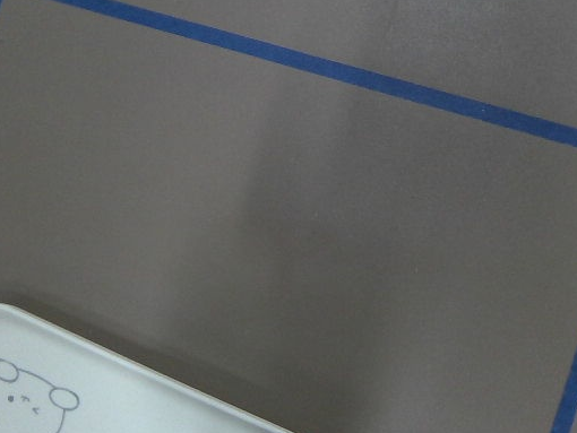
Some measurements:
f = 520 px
- what depth is point column 222, row 83 at
No need to be exact.
- approximately 317 mm
- Tell me if point column 382, row 170 is beyond 100 mm from the camera. Answer yes or no.
- yes
- Find the depth of point column 46, row 244. No need to be exact.
- approximately 326 mm
- Work out how far point column 216, row 78 is from the camera's viewpoint. No need to be exact.
- approximately 317 mm
- distance camera point column 328, row 157
No need to be exact.
- approximately 307 mm
- How far apart are point column 222, row 83 and point column 216, row 78 in real space, point to point? No need to be exact.
- approximately 5 mm
- What's the camera depth reading for point column 498, row 95? No need to be exact.
- approximately 296 mm
